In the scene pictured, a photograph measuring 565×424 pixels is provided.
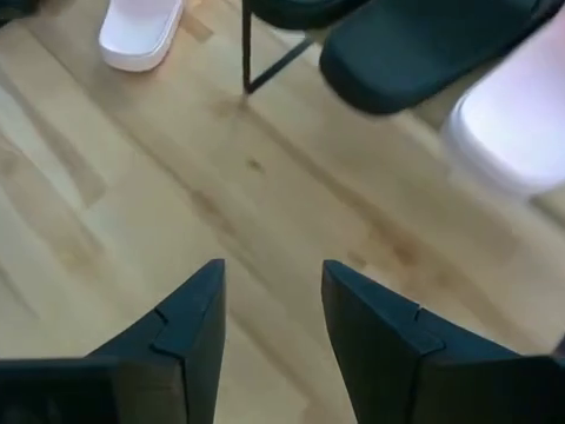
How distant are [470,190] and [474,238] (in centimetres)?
5.2

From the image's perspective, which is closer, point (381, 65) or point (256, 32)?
point (381, 65)

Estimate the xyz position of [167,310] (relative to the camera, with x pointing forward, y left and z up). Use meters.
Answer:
(0.072, 0.022, -0.019)

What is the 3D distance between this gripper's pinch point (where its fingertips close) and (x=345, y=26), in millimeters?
212

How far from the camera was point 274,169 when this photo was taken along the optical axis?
0.412 m

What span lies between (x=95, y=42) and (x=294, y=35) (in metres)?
0.248

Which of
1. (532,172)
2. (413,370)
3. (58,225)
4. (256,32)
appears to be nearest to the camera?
(413,370)

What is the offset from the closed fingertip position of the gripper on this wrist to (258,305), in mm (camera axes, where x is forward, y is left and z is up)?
(251, 24, -69)

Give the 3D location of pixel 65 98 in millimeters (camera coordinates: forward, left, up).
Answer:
(425, 254, 133)

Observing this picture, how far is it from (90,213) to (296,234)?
212mm

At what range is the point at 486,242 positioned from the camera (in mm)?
399

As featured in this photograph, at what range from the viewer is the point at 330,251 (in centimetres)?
38.4

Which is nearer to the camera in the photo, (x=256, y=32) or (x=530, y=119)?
(x=530, y=119)

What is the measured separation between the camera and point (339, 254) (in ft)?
1.259

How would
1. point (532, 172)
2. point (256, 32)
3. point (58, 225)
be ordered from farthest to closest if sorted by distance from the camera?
point (256, 32) > point (58, 225) > point (532, 172)

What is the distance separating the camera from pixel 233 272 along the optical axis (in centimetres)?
37.0

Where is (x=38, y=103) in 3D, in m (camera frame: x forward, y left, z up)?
(0.420, 0.285, 0.127)

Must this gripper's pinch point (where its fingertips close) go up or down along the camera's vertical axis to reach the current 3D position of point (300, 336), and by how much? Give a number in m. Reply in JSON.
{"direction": "down", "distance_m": 0.095}

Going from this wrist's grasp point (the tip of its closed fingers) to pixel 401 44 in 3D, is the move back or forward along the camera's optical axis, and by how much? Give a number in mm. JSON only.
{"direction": "forward", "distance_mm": 148}

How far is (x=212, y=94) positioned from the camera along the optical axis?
0.440 meters

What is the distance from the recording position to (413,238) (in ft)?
1.296

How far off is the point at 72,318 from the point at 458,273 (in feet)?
1.213

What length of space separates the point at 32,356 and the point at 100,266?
0.322 feet

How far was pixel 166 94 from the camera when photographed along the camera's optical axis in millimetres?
436

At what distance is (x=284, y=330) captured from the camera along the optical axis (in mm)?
355

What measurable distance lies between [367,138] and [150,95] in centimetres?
25.2

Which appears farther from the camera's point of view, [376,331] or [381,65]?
[381,65]
